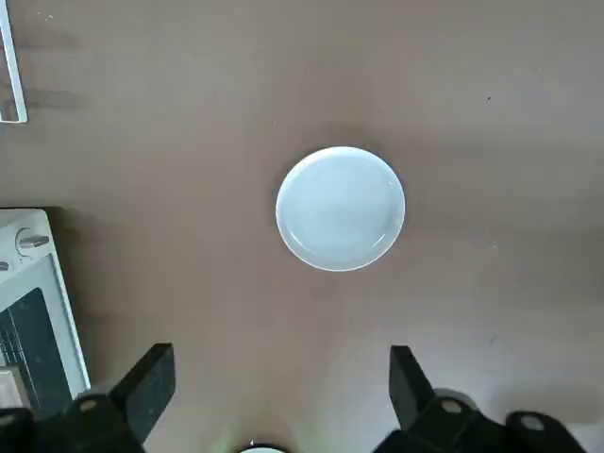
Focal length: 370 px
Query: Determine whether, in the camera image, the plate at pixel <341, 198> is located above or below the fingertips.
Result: Above
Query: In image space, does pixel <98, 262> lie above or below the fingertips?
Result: Above
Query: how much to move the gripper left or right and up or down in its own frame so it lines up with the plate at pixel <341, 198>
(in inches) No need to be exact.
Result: 2 inches to the right / 2 inches up
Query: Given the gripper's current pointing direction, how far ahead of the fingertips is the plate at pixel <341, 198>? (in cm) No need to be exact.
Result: Roughly 39 centimetres
